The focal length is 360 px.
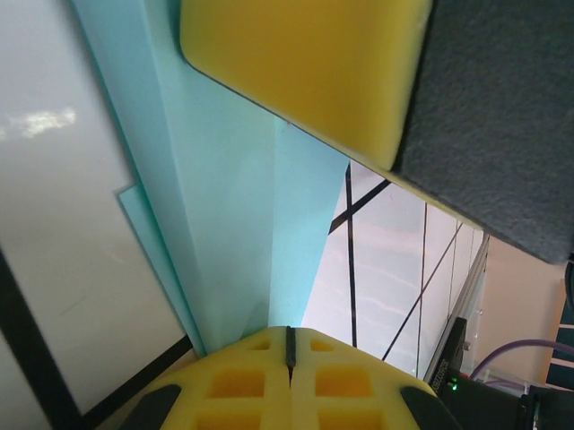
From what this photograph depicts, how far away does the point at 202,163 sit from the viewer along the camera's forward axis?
6.7 centimetres

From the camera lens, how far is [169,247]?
68 millimetres

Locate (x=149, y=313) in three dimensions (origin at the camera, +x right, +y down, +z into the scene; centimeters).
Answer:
(-2.6, 1.8, 6.7)

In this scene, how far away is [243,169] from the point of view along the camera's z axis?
77 millimetres

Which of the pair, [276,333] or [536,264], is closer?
[276,333]

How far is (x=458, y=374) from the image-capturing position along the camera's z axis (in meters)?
0.34

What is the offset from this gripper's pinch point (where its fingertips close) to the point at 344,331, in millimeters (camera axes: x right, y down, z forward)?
(23, 12, 50)

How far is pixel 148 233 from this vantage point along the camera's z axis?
6.4cm

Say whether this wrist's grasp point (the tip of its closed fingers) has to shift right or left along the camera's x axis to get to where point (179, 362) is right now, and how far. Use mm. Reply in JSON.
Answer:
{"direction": "left", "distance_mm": 24}

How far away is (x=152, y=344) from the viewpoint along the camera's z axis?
0.07 m

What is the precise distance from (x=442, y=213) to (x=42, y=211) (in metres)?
0.26

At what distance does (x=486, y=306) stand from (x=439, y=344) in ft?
1.07

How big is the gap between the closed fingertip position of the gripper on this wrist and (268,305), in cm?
1.2

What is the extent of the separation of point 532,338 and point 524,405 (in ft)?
1.09

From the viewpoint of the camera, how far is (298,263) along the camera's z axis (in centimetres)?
10.3

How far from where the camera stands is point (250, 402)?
2.33 inches

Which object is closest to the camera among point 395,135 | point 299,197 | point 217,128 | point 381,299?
point 395,135

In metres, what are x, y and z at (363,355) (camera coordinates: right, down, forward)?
(0.017, 0.029, 0.075)

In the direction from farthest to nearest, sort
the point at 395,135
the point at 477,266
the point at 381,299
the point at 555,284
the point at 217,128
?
the point at 555,284 → the point at 477,266 → the point at 381,299 → the point at 217,128 → the point at 395,135

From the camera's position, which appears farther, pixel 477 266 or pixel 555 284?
pixel 555 284

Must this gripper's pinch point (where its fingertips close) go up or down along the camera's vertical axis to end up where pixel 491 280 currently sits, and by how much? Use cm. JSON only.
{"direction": "down", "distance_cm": 7.0}

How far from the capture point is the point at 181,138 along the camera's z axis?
6.2cm

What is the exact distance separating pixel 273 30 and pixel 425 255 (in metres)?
0.22

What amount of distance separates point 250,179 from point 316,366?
0.04m

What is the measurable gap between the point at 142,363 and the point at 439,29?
0.235ft

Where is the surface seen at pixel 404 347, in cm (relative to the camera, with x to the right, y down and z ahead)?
(7.7, 8.4, 22.8)

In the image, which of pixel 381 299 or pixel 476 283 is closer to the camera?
pixel 381 299
